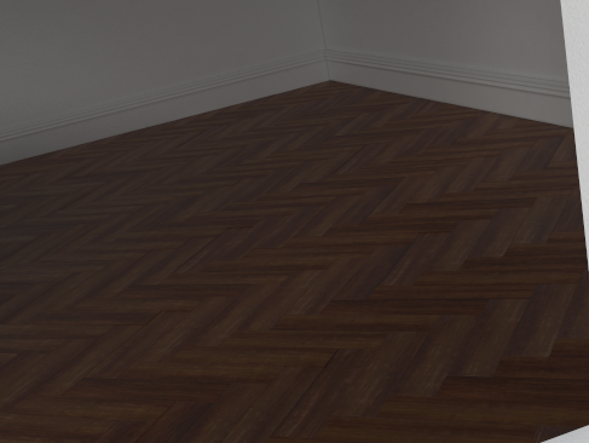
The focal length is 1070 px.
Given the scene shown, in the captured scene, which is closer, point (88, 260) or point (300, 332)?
point (300, 332)

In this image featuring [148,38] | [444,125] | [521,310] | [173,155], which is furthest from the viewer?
[148,38]

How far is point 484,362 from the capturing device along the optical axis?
3274mm

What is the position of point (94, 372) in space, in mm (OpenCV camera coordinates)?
(-692, 523, 3678)

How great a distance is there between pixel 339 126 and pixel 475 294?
3.10 metres

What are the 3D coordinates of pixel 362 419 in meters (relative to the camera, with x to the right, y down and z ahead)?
(0.19, 0.56, 3.05)

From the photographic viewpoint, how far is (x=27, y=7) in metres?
7.43

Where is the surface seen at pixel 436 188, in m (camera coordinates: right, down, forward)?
(0.66, -0.16, 5.10)

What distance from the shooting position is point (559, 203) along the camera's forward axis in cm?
457

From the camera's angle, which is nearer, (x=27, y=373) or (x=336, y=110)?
(x=27, y=373)

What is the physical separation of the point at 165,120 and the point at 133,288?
12.1 ft

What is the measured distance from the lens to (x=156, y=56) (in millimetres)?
7864

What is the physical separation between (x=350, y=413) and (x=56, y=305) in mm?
1759

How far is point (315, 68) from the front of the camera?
8.37 metres

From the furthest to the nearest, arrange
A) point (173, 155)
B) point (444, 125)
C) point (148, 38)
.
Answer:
point (148, 38), point (173, 155), point (444, 125)

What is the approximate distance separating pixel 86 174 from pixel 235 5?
6.73 feet

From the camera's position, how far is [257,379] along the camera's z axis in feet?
11.2

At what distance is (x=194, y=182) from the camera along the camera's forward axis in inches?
238

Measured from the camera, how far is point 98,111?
776 centimetres

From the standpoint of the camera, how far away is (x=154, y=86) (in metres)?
7.91

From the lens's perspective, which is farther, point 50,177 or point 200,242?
point 50,177

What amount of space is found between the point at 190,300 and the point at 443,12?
3180 millimetres

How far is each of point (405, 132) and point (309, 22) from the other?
230cm
